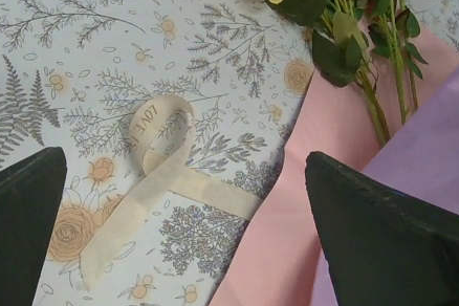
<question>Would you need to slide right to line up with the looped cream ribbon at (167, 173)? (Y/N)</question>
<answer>N</answer>
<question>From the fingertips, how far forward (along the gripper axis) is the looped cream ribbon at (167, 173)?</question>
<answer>10.2 centimetres</answer>
